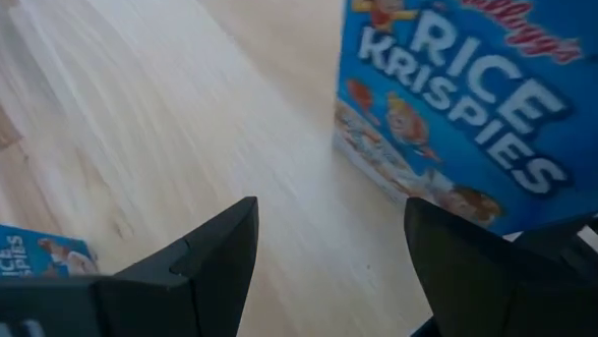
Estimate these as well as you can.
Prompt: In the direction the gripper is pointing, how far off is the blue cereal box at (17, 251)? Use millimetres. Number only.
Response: 81

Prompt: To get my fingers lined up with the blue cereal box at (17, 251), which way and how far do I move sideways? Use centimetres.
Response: left: 19.7

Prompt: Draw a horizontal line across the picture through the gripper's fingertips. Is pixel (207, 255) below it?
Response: yes

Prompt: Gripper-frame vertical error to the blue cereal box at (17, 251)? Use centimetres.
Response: down: 7.8

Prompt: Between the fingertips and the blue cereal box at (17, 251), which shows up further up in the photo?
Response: the fingertips

